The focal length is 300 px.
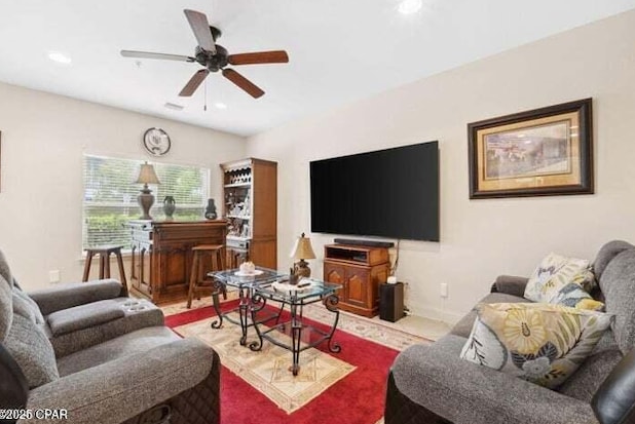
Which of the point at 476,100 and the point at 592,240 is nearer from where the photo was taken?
the point at 592,240

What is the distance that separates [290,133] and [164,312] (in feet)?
10.0

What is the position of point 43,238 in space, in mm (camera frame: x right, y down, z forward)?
(-3324, 327, 3650)

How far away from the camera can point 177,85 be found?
11.3 feet

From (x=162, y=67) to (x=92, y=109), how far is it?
5.76ft

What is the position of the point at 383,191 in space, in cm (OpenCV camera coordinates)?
(77, -24, 346)

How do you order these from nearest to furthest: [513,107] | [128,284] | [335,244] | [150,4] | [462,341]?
[462,341]
[150,4]
[513,107]
[335,244]
[128,284]

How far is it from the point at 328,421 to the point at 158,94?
3.87 metres

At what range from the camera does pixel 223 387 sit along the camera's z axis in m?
1.95

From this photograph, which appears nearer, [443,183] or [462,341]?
[462,341]

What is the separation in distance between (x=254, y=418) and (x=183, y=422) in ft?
2.13

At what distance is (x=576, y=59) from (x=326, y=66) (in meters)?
2.09

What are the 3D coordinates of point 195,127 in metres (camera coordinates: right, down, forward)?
(-2.03, -1.40, 5.01)

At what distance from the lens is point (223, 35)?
2478 mm

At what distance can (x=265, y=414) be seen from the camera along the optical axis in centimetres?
169

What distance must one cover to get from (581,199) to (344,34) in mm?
2312

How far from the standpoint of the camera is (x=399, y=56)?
280cm

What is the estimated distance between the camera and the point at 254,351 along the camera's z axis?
2413 millimetres

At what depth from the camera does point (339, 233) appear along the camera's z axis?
3969mm

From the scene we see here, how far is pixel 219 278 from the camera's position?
2730mm

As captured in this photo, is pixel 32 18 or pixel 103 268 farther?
pixel 103 268

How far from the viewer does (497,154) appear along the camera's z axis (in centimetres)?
274

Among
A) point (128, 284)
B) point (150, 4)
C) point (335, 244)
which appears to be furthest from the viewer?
point (128, 284)
